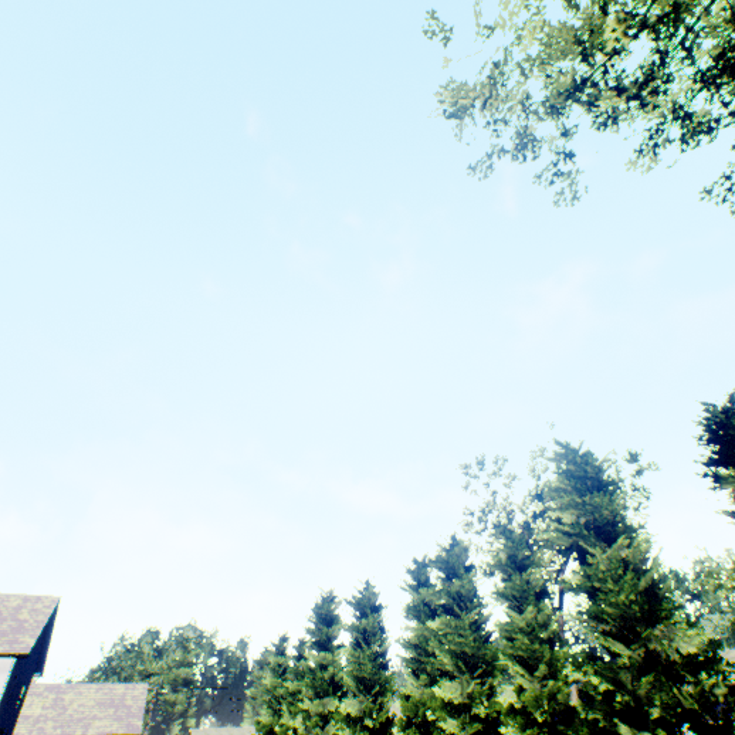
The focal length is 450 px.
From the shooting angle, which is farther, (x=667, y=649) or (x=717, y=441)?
(x=717, y=441)

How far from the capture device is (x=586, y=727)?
1955 cm

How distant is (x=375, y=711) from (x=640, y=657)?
69.6ft

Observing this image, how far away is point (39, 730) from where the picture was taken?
134 feet

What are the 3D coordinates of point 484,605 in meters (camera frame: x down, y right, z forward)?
(14.28, 7.07, 27.49)

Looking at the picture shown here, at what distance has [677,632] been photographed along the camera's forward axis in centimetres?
1716

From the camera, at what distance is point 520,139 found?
14103 millimetres

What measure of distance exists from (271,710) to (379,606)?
2483 cm

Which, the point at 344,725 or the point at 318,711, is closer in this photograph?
the point at 344,725

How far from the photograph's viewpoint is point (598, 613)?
19.0m

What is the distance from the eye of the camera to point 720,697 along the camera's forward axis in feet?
50.9

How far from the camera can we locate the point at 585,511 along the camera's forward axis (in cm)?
2081

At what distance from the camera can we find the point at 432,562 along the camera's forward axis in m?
28.9

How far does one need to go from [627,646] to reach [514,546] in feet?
21.9

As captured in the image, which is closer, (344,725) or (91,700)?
(344,725)

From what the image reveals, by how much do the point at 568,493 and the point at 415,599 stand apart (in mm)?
15807

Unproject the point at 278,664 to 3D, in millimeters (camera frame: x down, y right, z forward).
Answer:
(34139, -10156, 52549)

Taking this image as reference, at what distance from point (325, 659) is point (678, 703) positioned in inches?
1227

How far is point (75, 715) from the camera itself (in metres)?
43.1

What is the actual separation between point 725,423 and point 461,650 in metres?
18.0

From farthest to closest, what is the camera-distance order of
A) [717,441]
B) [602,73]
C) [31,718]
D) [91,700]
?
[91,700], [31,718], [717,441], [602,73]

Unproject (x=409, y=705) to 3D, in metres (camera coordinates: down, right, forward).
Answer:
(20.33, 2.54, 27.53)

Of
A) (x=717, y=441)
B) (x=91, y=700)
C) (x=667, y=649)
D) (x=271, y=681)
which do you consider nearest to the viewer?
(x=667, y=649)
